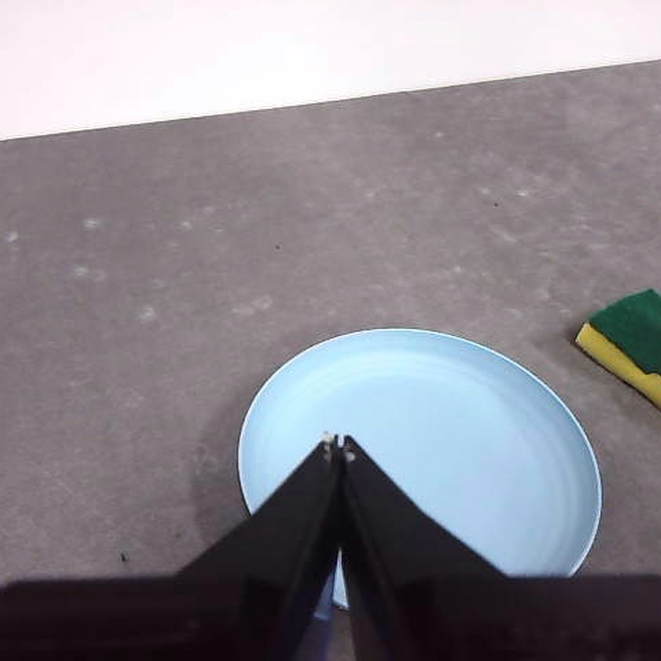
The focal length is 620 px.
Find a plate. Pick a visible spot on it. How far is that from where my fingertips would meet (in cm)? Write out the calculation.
Where the fingertips would meet: pixel (337, 457), depth ≈ 13.3 cm
Plate: pixel (475, 439), depth ≈ 38.4 cm
Ahead = object depth − fingertip depth = 38.4 − 13.3 = 25.1 cm
Right of the fingertips ≈ 8.5 cm
Down from the fingertips ≈ 4.0 cm
Total distance = √(ahead² + right² + down²) = √(25.1² + 8.5² + 4.0²) = 26.8 cm
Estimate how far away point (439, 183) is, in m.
0.642
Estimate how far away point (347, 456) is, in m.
0.119
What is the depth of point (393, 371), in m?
0.420
